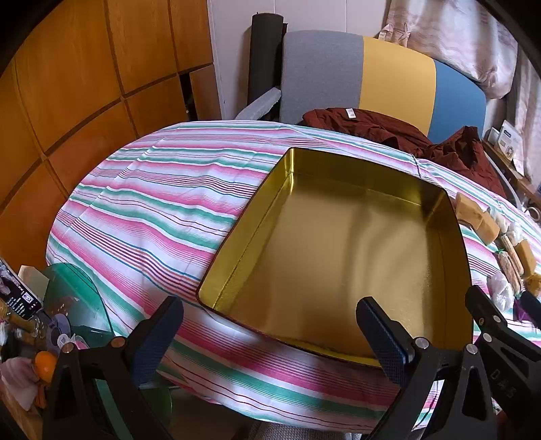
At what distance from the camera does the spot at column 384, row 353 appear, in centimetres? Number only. 7.1
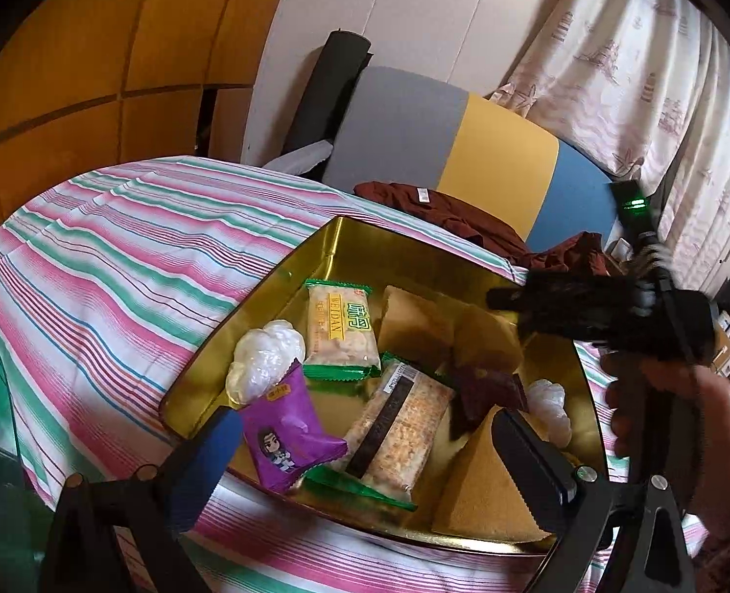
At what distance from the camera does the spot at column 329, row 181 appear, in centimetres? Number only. 98.2
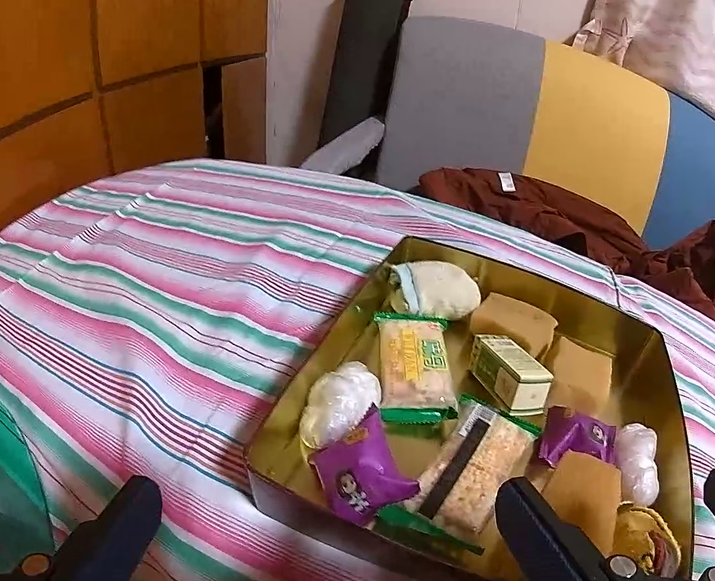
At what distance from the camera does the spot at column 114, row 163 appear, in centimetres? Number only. 75.1
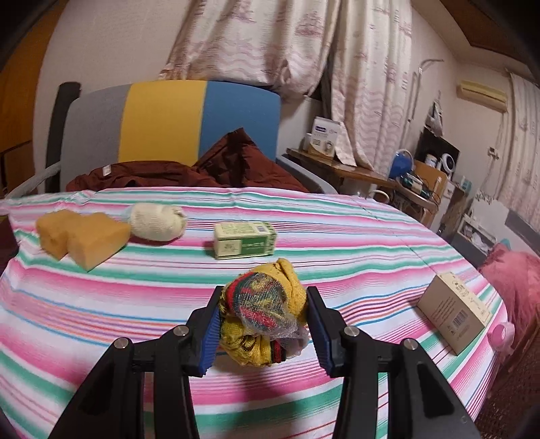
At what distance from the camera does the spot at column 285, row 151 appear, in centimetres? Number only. 127.7
